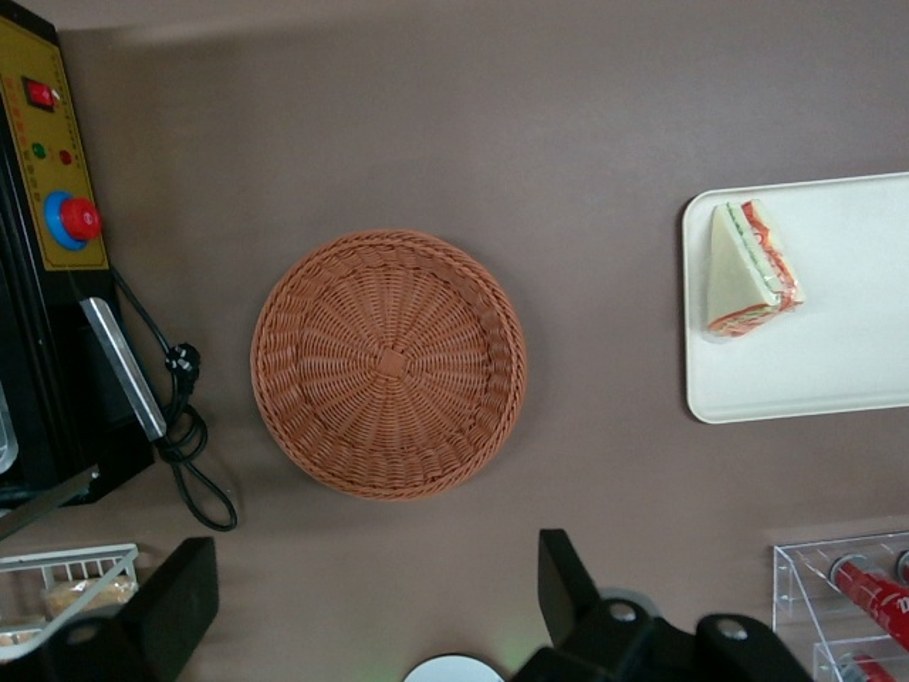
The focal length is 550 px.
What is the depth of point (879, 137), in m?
0.598
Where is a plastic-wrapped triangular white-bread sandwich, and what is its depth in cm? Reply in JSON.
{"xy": [753, 287], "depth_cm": 54.9}
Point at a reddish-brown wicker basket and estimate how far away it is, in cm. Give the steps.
Position in the image: (389, 358)
Edge pixels: (252, 365), (524, 365)
Apparent size = 524 - 252 = 272 px
True size ≈ 28.9 cm
Distance = focal length · true size / apparent size = 550 · 28.9 / 272 = 58.4 cm
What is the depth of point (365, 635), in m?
0.699
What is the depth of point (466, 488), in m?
0.666
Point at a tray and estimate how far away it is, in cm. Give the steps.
Position in the image: (834, 354)
Edge pixels: (794, 184), (801, 414)
Apparent size = √((801 - 794)² + (414 - 184)²) = 230 px
True size ≈ 26.5 cm
Distance = focal length · true size / apparent size = 550 · 26.5 / 230 = 63.4 cm
